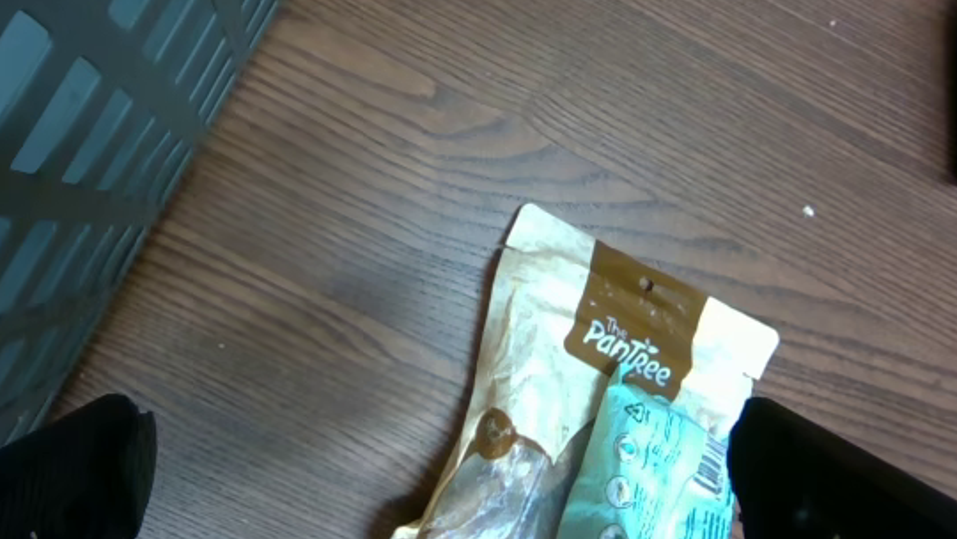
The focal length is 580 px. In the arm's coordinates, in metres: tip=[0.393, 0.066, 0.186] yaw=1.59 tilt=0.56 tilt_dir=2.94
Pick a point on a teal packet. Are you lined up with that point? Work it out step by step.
Teal packet: pixel (651, 493)
Where the gripper would land: (368, 328)
Error right in the picture ~ 0.122 m
Error up in the picture ~ -0.068 m
Picture right, in the arm's axes = (cos(yaw), sin(yaw)) = (cos(1.59), sin(1.59)) = (-0.019, 1.000)
Picture up, in the arm's axes = (-sin(yaw), cos(yaw)) = (-1.000, -0.019)
Move = error right * picture right + error up * picture up = 0.122 * (-0.019, 1.000) + (-0.068) * (-1.000, -0.019) = (0.066, 0.123) m
New position = tip + move = (0.393, 0.066) + (0.066, 0.123) = (0.459, 0.189) m
Distance to move = sqrt(0.066**2 + 0.123**2) = 0.140 m
Lined up (within 0.02 m)? 0.140 >= 0.02, so no
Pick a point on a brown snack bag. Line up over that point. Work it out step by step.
Brown snack bag: pixel (587, 312)
Where the gripper would land: (368, 328)
Error right in the picture ~ 0.105 m
Error up in the picture ~ 0.008 m
Picture right, in the arm's axes = (cos(yaw), sin(yaw)) = (cos(1.59), sin(1.59)) = (-0.019, 1.000)
Picture up, in the arm's axes = (-sin(yaw), cos(yaw)) = (-1.000, -0.019)
Move = error right * picture right + error up * picture up = 0.105 * (-0.019, 1.000) + 0.008 * (-1.000, -0.019) = (-0.010, 0.105) m
New position = tip + move = (0.393, 0.066) + (-0.010, 0.105) = (0.383, 0.171) m
Distance to move = sqrt((-0.010)**2 + 0.105**2) = 0.105 m
Lined up already (within 0.02 m)? 0.105 >= 0.02, so no
